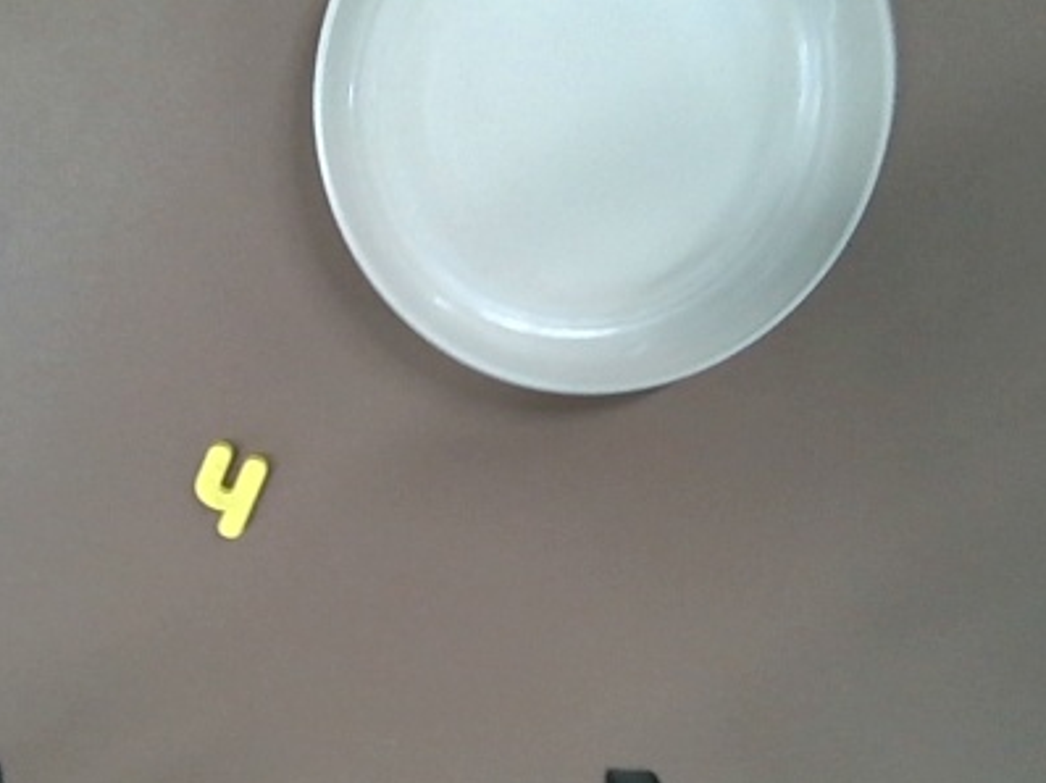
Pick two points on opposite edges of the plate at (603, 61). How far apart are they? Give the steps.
Real size ≈ 19.7 cm
Edges: (314, 90), (892, 90)
Size in the image = 892 - 314 = 578 px
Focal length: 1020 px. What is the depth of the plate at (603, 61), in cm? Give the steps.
Distance from the camera = focal length * real size / size in the image = 1020 * 19.7 / 578 = 34.8 cm
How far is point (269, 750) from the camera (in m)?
0.43
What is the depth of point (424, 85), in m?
0.36
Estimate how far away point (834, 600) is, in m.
0.42
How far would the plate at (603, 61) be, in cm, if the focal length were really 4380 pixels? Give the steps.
Distance from the camera = focal length * real size / size in the image = 4380 * 19.7 / 578 = 149.3 cm
